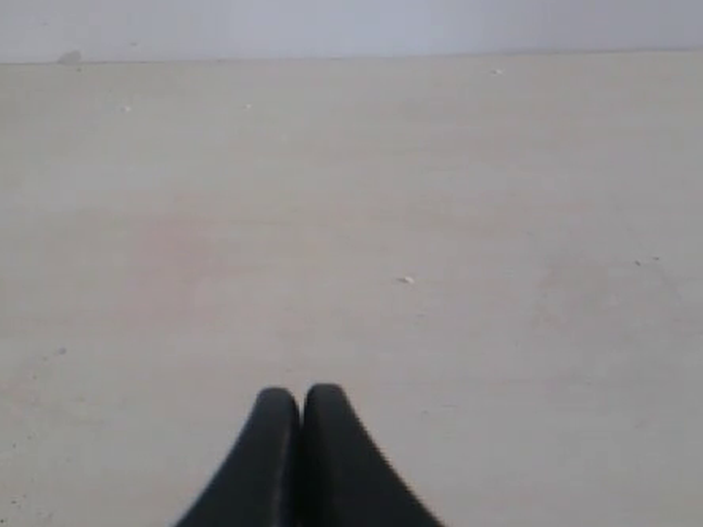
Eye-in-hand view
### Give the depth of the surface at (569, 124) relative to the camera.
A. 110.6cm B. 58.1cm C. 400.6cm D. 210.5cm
B

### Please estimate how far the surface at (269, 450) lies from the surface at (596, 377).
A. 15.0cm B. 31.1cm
B

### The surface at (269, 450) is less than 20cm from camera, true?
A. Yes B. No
A

